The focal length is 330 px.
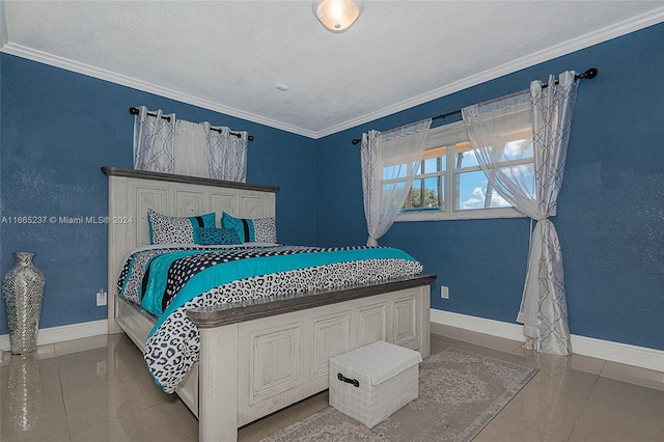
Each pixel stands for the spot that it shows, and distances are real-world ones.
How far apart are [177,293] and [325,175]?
3635 mm

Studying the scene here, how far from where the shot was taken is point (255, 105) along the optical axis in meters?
4.08

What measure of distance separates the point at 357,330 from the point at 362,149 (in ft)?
9.31

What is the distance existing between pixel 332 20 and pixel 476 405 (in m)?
2.47

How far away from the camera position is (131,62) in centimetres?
304

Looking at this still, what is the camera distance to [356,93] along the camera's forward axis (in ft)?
12.3

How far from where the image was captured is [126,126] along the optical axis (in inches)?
133

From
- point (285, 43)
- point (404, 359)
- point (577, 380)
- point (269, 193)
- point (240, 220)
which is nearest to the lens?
point (404, 359)

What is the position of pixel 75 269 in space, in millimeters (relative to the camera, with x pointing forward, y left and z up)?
(3051, 2386, -448)

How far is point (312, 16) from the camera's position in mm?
2391

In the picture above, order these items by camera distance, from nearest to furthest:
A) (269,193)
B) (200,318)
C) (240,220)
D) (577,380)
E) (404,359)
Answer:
(200,318), (404,359), (577,380), (240,220), (269,193)

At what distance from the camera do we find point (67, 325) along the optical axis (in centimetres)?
299

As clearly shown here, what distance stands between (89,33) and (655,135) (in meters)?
4.37

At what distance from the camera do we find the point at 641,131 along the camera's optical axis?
2441mm

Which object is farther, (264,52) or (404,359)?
(264,52)

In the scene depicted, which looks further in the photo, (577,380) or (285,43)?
(285,43)

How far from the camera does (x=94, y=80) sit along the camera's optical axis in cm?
319

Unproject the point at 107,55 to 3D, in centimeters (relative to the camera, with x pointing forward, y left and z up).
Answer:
(292, 200, 147)

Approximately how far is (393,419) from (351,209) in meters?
3.21

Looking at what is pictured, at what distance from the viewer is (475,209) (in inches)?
133

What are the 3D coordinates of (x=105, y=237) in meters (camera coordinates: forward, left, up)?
(3.21, 2.22, -0.16)

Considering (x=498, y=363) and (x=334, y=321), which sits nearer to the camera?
(x=334, y=321)

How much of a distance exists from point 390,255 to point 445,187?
1.54 meters
